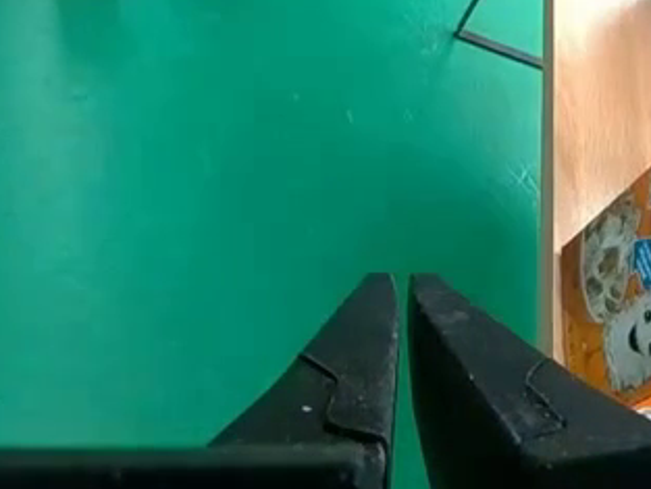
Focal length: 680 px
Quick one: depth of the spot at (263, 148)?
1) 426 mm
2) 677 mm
1
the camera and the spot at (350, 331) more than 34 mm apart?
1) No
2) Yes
2
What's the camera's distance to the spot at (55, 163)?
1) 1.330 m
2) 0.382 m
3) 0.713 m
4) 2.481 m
2
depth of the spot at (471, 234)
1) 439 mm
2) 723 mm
1
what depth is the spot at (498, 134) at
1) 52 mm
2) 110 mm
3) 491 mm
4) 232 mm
3
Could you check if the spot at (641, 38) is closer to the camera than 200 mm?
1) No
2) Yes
1
